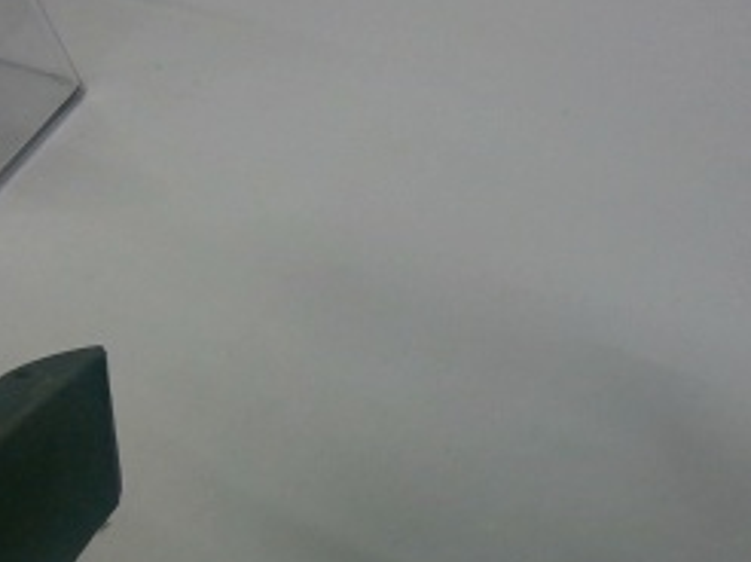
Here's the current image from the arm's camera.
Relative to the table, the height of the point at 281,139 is 0.00 m.
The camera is 0.13 m above the table.
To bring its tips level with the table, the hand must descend 0.03 m.
